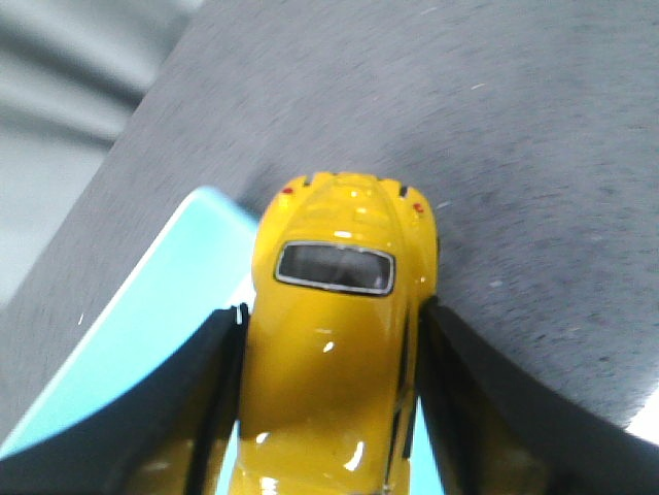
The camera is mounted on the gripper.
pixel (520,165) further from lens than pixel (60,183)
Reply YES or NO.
NO
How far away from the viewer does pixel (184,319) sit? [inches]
That's 13.5 inches.
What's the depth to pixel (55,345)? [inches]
It's 17.9 inches away.
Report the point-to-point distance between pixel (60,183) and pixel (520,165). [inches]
Looks like 14.6 inches.
